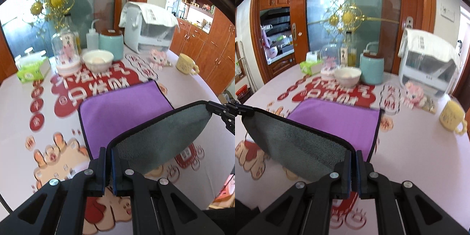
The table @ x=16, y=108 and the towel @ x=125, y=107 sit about 387 millimetres from each other.
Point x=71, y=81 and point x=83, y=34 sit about 295 millimetres from each other.
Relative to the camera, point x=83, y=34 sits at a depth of 423 millimetres.
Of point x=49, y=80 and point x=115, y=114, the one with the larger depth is point x=49, y=80.
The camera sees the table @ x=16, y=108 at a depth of 280 millimetres.
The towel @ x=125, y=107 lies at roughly 318 millimetres from the camera.
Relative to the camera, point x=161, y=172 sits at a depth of 235 millimetres.
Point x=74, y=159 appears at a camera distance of 231 millimetres.
